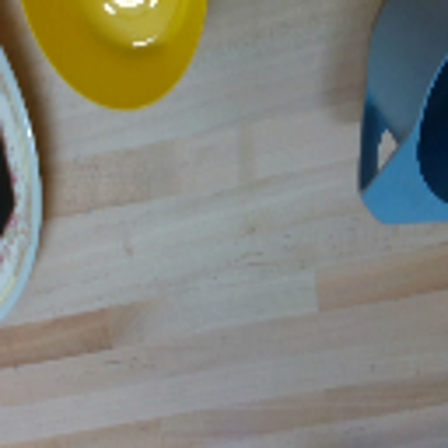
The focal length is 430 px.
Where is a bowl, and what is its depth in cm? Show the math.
Location: (127, 54)
Edges: (47, 54), (194, 54)
Span in pixels = 194 − 47 = 147 px
Real span ≈ 9.6 cm
Depth = focal length × real span / span in pixels = 430 × 9.6 / 147 = 28.1 cm
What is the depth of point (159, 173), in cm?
35.5
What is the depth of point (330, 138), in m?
0.345
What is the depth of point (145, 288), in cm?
39.3
